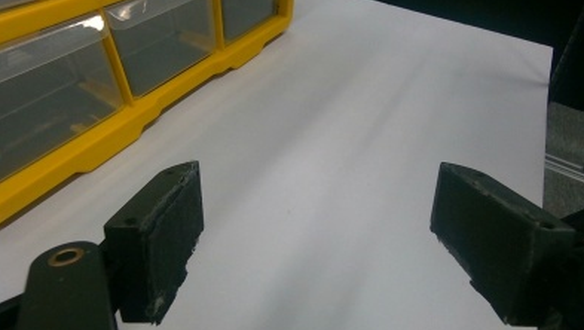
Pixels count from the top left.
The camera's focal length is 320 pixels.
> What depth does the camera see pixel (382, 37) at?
45.6 centimeters
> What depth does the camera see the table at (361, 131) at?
31.6 centimeters
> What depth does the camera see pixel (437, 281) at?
21.5 centimeters
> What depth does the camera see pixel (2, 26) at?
17.2 centimeters
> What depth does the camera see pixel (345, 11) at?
51.3 centimeters
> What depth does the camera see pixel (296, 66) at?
38.8 centimeters
